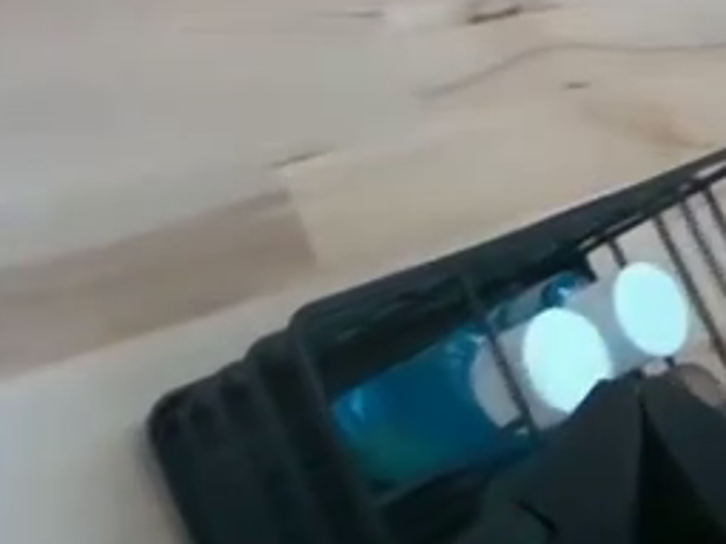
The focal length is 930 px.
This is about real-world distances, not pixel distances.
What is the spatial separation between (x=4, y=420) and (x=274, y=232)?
8.7 centimetres

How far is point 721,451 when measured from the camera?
79 millimetres

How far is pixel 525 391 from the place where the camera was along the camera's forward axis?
18.3 centimetres

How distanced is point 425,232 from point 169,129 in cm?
8.5

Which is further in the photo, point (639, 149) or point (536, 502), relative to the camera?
point (639, 149)

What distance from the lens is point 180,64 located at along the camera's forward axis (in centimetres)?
29.3

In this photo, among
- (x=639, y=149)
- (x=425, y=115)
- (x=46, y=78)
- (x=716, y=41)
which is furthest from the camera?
(x=716, y=41)

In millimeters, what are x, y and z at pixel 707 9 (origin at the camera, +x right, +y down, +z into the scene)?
(166, -128, 422)

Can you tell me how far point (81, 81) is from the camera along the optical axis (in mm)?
278

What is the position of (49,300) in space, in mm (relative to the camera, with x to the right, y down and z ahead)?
(-77, 7, 255)

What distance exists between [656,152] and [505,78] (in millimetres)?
75

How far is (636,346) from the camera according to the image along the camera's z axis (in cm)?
19.7

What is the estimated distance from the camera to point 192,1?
302 mm

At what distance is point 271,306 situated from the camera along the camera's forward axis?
0.28m

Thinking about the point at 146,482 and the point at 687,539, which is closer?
the point at 687,539

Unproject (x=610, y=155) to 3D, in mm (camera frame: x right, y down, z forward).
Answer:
(99, -47, 359)

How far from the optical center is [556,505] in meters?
0.07

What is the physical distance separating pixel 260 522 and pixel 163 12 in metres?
0.16

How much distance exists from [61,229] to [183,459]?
0.07 meters

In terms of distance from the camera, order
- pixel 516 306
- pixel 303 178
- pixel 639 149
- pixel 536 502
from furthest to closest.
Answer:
pixel 639 149 → pixel 303 178 → pixel 516 306 → pixel 536 502

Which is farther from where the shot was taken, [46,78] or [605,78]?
[605,78]

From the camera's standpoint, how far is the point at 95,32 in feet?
0.93

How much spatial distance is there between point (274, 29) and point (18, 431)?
146 millimetres
